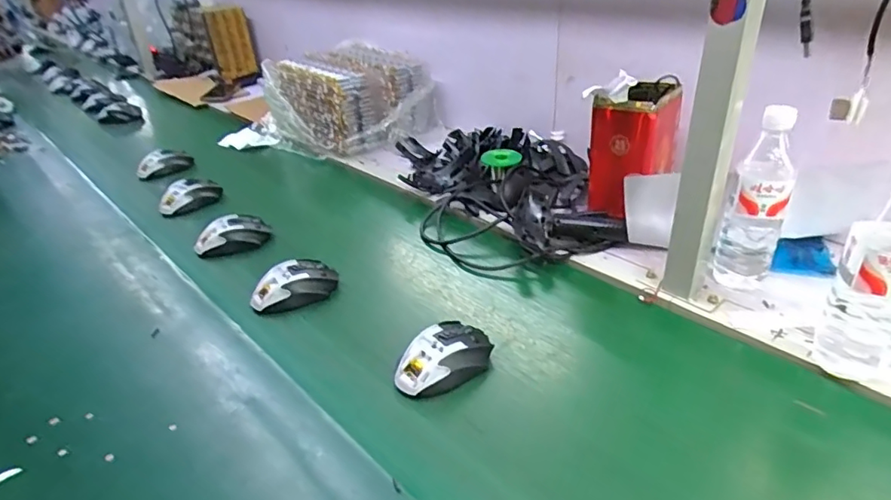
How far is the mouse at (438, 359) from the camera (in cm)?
60.9
